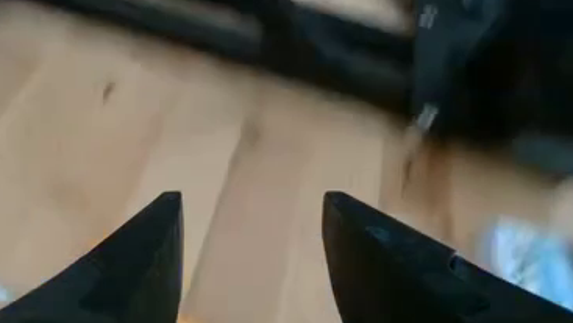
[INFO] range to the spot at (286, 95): 13.6 in
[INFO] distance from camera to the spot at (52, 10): 13.1 in
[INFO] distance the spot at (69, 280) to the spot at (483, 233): 11.2 in
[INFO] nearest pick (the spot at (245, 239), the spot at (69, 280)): the spot at (69, 280)
